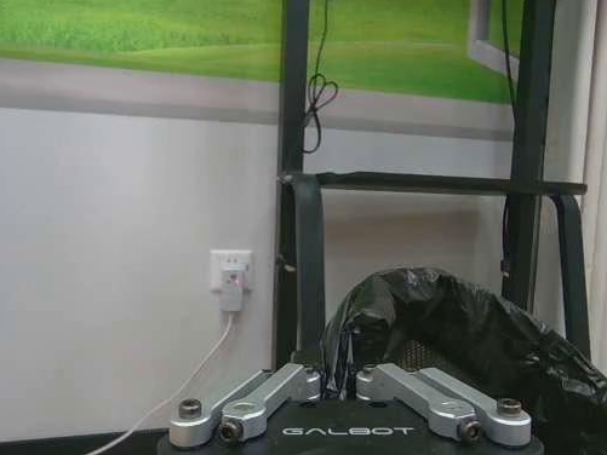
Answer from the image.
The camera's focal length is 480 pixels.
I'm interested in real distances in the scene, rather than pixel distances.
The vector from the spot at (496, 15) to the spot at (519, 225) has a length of 0.48m.
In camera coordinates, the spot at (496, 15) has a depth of 1.08m.
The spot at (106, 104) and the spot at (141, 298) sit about 0.37m from each other.
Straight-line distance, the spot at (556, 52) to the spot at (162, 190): 0.90m.
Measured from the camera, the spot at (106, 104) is 0.90m away.
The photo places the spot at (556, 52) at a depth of 1.07m.
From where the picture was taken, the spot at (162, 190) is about 0.93m away.
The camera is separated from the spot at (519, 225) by 1.00m.
